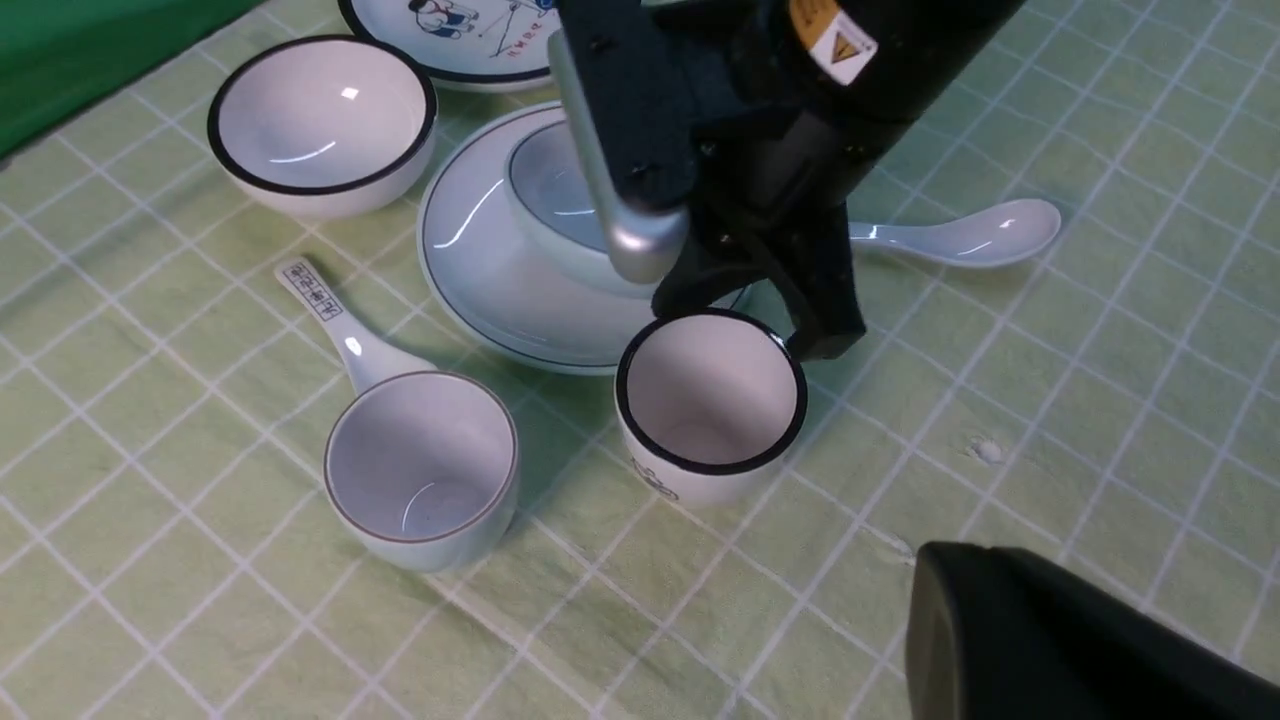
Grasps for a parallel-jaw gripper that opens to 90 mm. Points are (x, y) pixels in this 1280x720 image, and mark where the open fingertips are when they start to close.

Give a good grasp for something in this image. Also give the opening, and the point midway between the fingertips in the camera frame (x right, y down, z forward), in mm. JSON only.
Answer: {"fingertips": [[323, 527], [536, 444]], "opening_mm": 90, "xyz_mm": [-85, 46, 369]}

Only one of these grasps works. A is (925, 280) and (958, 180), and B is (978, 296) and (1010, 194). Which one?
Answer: B

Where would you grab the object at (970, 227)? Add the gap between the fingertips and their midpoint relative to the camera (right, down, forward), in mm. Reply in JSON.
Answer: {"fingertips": [[985, 201], [1023, 289]], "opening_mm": 61, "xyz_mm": [196, -69, 494]}

